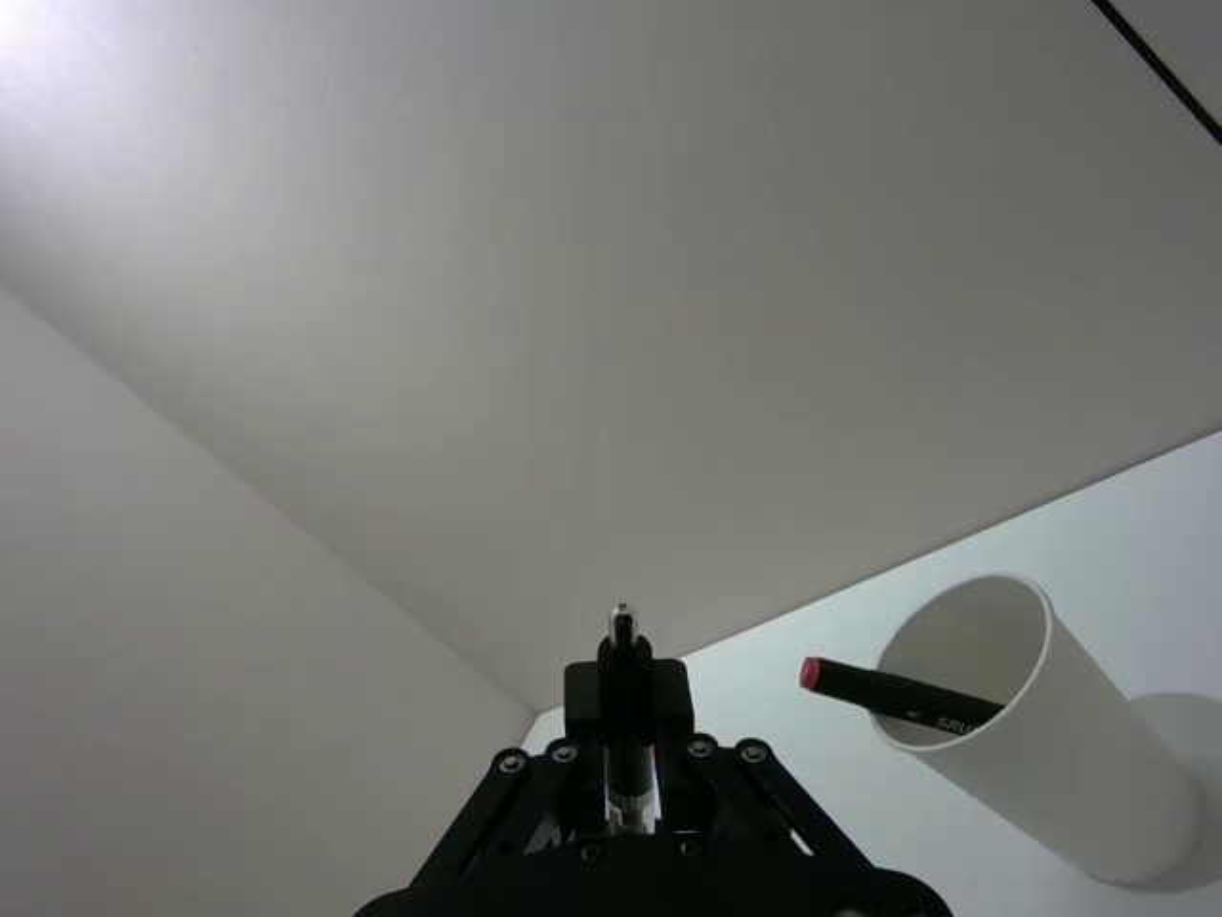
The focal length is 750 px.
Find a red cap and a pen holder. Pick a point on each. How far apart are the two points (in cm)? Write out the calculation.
Red cap: pixel (812, 673), depth ≈ 32.1 cm
Pen holder: pixel (1070, 767), depth ≈ 27.8 cm
Offset across the image ≈ 8.8 cm
Depth offset = 32.1 - 27.8 = 4.3 cm
Straight-line distance = √(offset across the image² + depth offset²) = √(8.8² + 4.3²) = 9.8 cm
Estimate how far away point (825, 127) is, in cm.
41.9
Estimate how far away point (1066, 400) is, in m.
0.46
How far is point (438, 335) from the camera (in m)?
0.66
